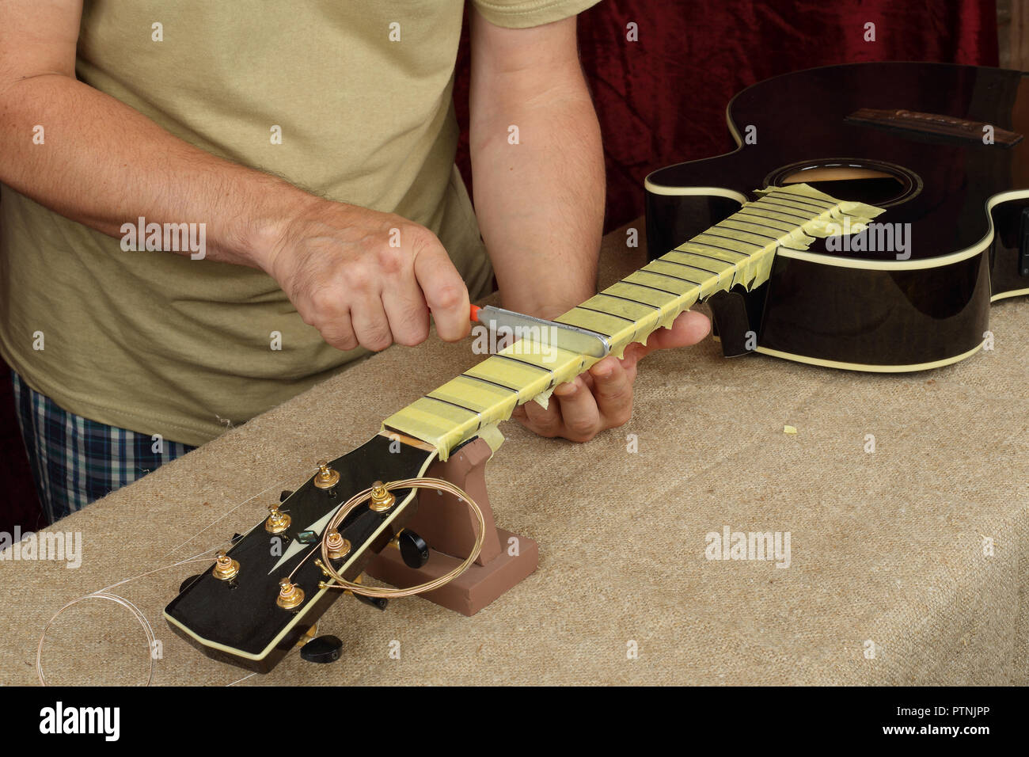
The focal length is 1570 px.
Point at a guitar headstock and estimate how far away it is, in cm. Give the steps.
Position in the image: (292, 554)
Edges: (199, 647), (420, 443)
Span in the image = sqrt((420 - 199)**2 + (647 - 443)**2) = 301 px
Physical span ~ 16.9 cm
Distance = focal length * physical span / span in the image = 1570 * 16.9 / 301 = 88.1 cm
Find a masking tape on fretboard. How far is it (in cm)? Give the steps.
Position in the image: (630, 312)
Edges: (387, 427), (868, 205)
Span in the image = sqrt((868 - 387)**2 + (427 - 205)**2) = 530 px
Physical span ~ 36.1 cm
Distance = focal length * physical span / span in the image = 1570 * 36.1 / 530 = 106.9 cm
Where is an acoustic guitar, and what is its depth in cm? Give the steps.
Position in the image: (652, 298)
Edges: (171, 620), (1017, 126)
Span in the image = sqrt((1017 - 171)**2 + (620 - 126)**2) = 980 px
Physical span ~ 71.0 cm
Distance = focal length * physical span / span in the image = 1570 * 71.0 / 980 = 113.7 cm
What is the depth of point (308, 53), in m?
1.168
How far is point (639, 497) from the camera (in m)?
1.040
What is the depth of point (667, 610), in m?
0.941
